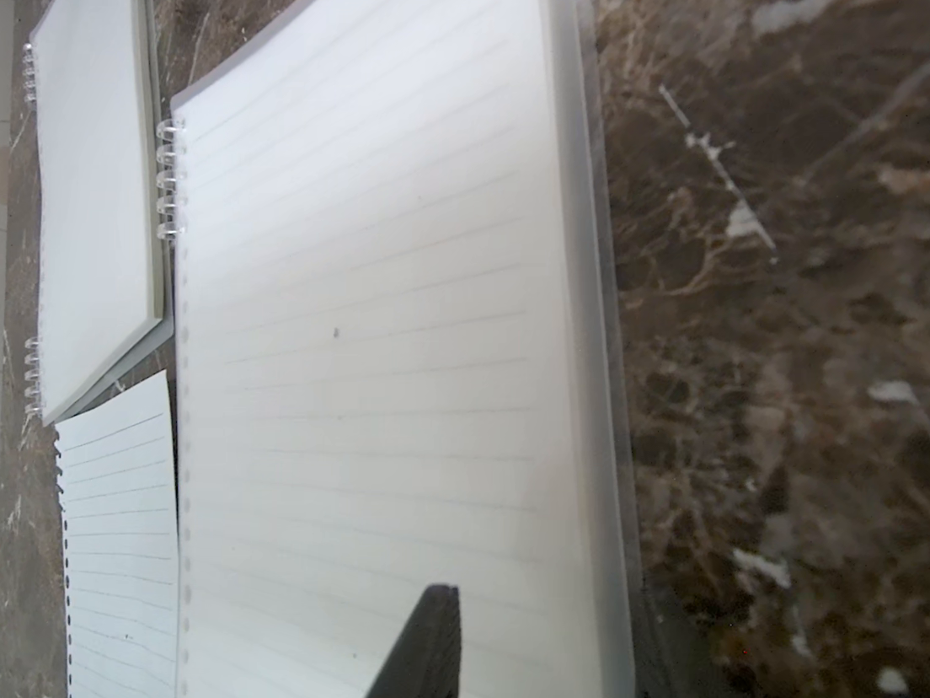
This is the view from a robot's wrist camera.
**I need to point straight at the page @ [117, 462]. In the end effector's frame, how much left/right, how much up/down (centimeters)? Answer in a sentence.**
Aligning the claw with the page @ [117, 462] in the tool frame takes 20.0cm left and 9.8cm down.

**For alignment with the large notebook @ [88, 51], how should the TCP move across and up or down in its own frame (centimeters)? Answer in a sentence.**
In the gripper's frame, pointing the fingers straight at the large notebook @ [88, 51] calls for a shift of 25.2cm left and 5.9cm up.

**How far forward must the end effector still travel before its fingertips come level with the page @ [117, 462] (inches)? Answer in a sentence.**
Counting only the direction the gripper points, the page @ [117, 462] is ahead of the jaw tips by 5.6in.

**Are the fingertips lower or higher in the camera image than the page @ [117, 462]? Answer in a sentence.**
In the camera image, the fingertips appear lower than the page @ [117, 462].

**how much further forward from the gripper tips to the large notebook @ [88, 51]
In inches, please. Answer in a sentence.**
The approach depth from the fingertips to the large notebook @ [88, 51] is about 10.9in.

